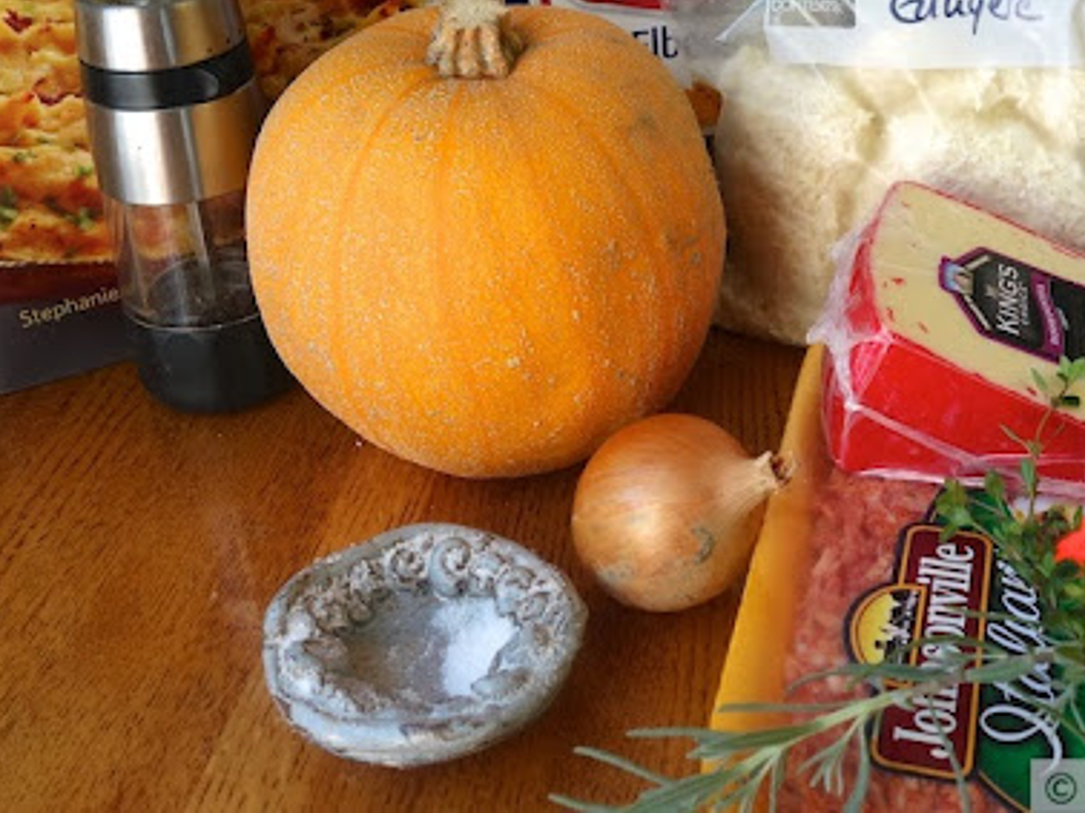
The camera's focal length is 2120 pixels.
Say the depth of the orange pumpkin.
61.1 centimeters, roughly.

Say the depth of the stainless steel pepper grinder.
65.8 centimeters, roughly.

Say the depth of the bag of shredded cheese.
68.5 centimeters, roughly.

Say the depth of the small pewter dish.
58.1 centimeters, roughly.

